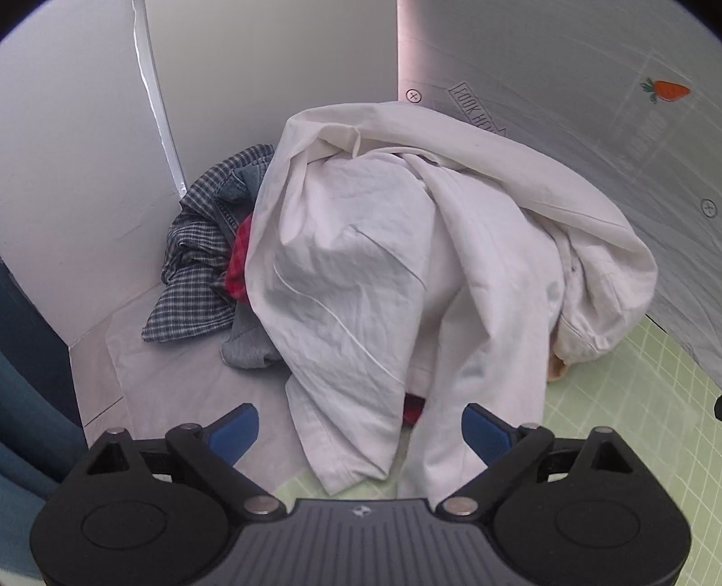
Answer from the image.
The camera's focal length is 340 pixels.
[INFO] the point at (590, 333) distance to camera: 0.268 metres
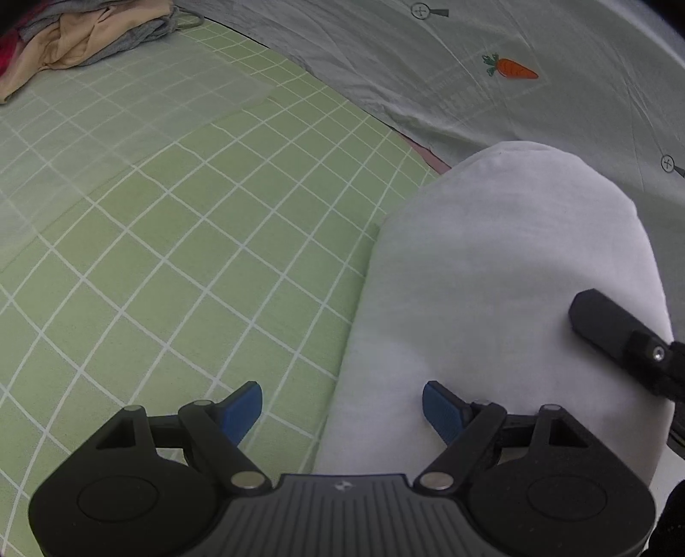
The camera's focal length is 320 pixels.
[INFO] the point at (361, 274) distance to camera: 0.277 metres
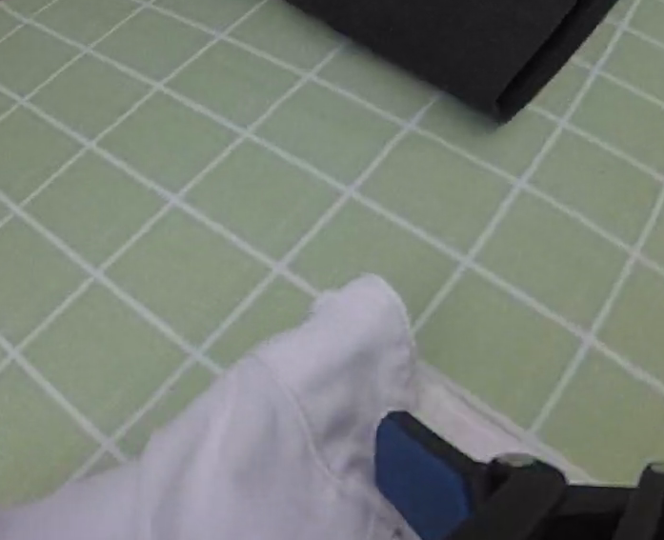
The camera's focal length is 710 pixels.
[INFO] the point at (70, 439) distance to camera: 0.194 metres
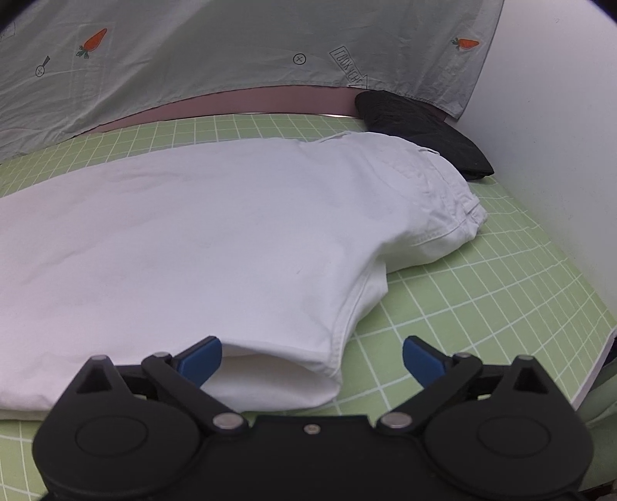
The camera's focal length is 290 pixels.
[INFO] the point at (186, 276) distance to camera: 0.215 metres
